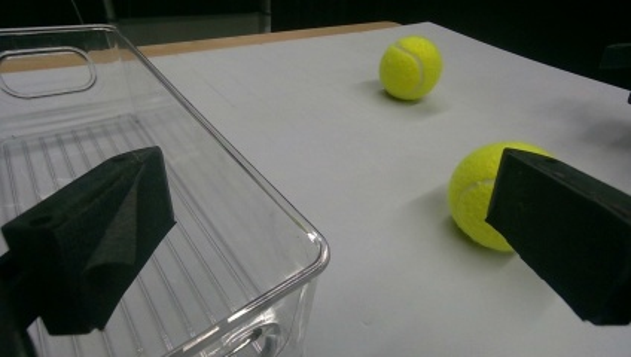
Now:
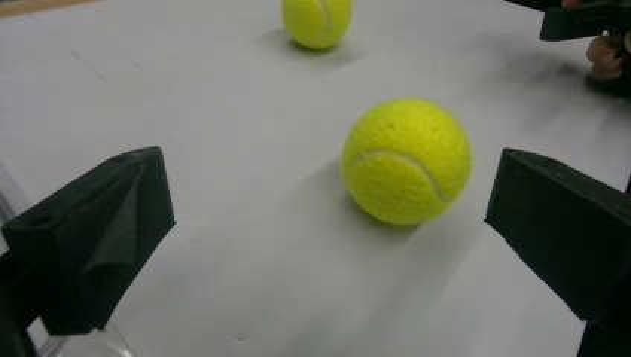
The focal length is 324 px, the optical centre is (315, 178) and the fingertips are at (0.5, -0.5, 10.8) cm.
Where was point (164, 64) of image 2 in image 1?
[280, 100]
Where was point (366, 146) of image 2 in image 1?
[481, 176]
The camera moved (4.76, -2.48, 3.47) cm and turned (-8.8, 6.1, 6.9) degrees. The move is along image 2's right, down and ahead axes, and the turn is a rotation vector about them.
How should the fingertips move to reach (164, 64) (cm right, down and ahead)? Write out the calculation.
Match in image 1: (280, 100)
Lens distortion: small
Corrected for the turn = (280, 100) rotated by (8.8, -6.1, -6.9) degrees = (229, 50)
Disparity in x = 229 - 164 = 65 px
Pixels from centre = 229 - 315 = -86 px
Depth = (focal length * move right - pixels from centre * move ahead) / disparity = (324 * 4.76 - (-86) * 3.47) / 65 = (1542.24 - (-298.42)) / 65 = 1840.66 / 65 = 28.3 cm
Right of the camera ~ -13.3 cm
Down from the camera ~ -10.1 cm
Offset = (right, down, depth) - fingertips = (-13.3, -10.1, 28.3) - (0.5, -0.5, 10.8) = (-13.8, -9.6, 17.5) cm
Is that point where the fingertips would close? no
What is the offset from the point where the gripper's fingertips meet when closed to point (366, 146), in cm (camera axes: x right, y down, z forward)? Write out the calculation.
Match in image 1: (481, 176)
Lens distortion: small
Corrected for the turn = (481, 176) rotated by (8.8, -6.1, -6.9) degrees = (438, 110)
Disparity in x = 438 - 366 = 72 px
Pixels from centre = 438 - 315 = 123 px
Depth = (focal length * move right - pixels from centre * move ahead) / disparity = (324 * 4.76 - 123 * 3.47) / 72 = (1542.24 - 426.81) / 72 = 1115.43 / 72 = 15.5 cm
Right of the camera = (x - centre x) * depth / focal length = (366 - 315) * 15.5 / 324 = 2.4 cm
Down from the camera = (y - centre y) * depth / focal length = (146 - 178) * 15.5 / 324 = -1.5 cm
Offset = (right, down, depth) - fingertips = (2.4, -1.5, 15.5) - (0.5, -0.5, 10.8) = (1.9, -1.0, 4.7) cm
Is that point where the fingertips would close? no
